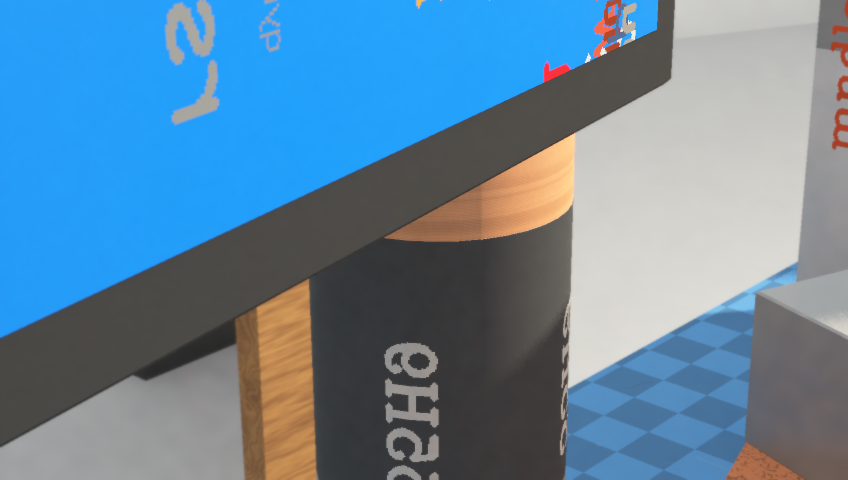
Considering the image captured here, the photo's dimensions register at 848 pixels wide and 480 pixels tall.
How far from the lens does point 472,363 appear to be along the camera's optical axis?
30.6 cm

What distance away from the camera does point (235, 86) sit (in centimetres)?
16.3

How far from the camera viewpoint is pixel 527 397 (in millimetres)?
315

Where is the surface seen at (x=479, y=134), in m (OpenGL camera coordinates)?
(0.008, 0.015, -0.214)

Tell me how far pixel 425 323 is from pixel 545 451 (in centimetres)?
4.6

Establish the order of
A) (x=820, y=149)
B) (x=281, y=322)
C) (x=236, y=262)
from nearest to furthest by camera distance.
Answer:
(x=236, y=262) → (x=820, y=149) → (x=281, y=322)

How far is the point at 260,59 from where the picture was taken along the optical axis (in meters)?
0.166

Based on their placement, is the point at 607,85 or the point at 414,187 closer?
the point at 414,187

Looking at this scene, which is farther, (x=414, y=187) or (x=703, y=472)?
(x=703, y=472)

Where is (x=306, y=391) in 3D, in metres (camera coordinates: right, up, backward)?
(-0.127, -0.164, -1.600)

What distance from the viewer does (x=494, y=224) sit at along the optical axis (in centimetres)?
29.7

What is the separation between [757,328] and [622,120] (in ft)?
9.883

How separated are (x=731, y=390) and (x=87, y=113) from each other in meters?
0.352

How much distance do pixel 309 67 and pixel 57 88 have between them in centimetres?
4.1

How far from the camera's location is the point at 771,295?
1.346 feet

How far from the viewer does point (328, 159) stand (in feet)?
0.595

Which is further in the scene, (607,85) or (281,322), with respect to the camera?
(281,322)

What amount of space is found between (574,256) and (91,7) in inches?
96.98

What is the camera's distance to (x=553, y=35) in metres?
0.228

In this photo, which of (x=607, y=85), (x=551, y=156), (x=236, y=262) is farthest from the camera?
(x=551, y=156)

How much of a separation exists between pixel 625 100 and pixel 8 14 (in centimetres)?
14.3

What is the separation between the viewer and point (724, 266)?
8.323 ft

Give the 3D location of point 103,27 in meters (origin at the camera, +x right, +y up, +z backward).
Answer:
(-0.031, 0.021, -0.144)
